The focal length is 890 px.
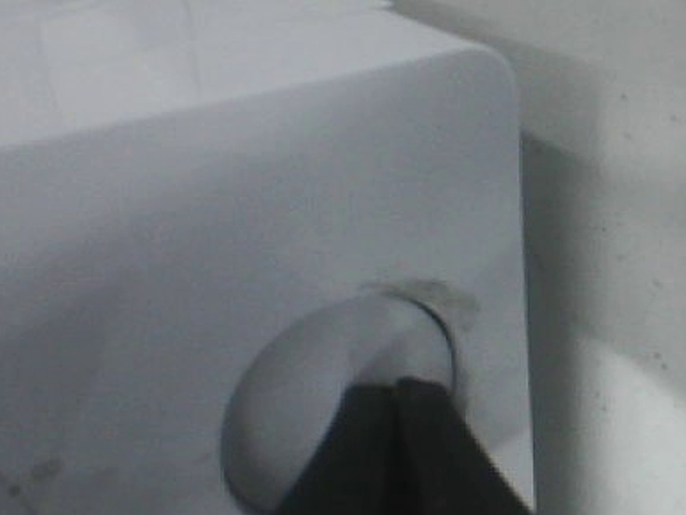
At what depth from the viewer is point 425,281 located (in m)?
0.12

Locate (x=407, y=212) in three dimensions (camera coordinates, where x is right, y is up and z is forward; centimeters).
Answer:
(0.8, 0.6, 11.4)

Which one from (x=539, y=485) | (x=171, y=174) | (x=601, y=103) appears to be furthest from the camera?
(x=539, y=485)

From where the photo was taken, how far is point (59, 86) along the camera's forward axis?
0.11m

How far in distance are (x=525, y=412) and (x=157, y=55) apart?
75 millimetres

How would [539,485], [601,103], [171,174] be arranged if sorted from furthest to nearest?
[539,485], [601,103], [171,174]

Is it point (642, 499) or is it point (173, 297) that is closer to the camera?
point (173, 297)

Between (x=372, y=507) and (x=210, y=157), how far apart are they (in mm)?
42

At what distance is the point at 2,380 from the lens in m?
0.10

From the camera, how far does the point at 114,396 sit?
106 mm

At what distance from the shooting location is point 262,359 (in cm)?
11.2

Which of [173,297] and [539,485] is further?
[539,485]

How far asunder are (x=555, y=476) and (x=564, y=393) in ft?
0.07

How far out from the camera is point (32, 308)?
99mm

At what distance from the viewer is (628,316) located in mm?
133

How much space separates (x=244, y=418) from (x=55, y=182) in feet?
0.12

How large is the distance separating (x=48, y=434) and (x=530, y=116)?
8.6 centimetres

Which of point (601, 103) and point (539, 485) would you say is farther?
point (539, 485)

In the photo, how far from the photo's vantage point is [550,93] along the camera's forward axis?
0.447 ft

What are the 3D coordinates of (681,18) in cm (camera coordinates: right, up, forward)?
(4.2, 2.9, 10.7)

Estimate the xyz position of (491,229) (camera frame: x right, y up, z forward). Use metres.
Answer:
(0.020, 0.004, 0.120)

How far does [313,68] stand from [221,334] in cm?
3.5

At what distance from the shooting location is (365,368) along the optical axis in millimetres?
119
